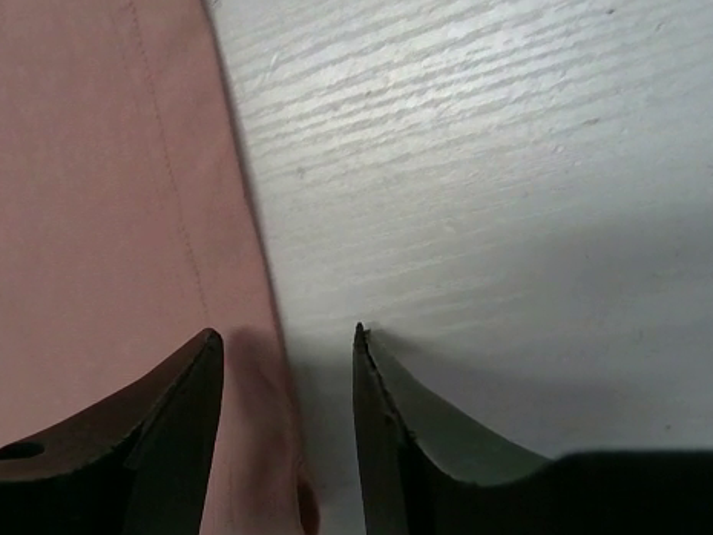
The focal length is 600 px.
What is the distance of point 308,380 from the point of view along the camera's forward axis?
155mm

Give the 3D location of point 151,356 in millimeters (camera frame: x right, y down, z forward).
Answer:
(-58, 25, 165)

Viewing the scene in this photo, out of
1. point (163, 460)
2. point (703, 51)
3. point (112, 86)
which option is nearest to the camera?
point (163, 460)

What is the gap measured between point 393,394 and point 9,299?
135 mm

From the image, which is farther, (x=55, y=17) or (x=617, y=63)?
(x=55, y=17)

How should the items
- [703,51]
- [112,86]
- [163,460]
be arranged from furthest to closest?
1. [112,86]
2. [703,51]
3. [163,460]

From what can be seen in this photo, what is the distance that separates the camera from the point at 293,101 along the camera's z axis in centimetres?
14.6

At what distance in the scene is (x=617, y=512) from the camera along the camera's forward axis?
0.03m

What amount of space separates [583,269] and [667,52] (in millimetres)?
47

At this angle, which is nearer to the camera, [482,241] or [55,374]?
[482,241]

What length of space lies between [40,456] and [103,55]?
0.397 ft

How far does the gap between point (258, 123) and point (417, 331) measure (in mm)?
65

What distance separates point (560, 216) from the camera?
0.444ft

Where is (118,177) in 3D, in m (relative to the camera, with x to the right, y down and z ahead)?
(-0.065, -0.025, 0.160)

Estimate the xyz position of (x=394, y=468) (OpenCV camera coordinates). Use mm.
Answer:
(5, 26, 79)

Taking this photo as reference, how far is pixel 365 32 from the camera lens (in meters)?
0.14

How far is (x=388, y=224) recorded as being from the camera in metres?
0.14

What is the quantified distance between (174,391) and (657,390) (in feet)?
0.34

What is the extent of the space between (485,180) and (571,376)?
1.91 inches

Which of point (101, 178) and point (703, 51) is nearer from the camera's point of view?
point (703, 51)

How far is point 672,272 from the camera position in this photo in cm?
13.1

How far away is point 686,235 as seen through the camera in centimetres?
13.0

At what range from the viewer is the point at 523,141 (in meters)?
0.14
